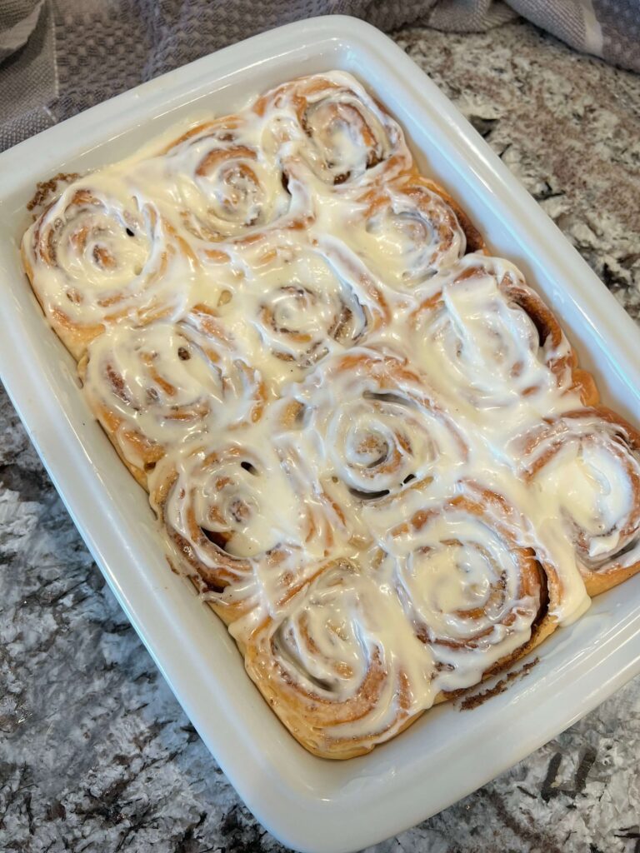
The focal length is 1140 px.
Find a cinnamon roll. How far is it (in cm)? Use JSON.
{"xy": [473, 585], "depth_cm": 50.1}
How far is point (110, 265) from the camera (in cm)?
52.9
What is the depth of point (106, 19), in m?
0.639
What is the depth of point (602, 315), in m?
0.530
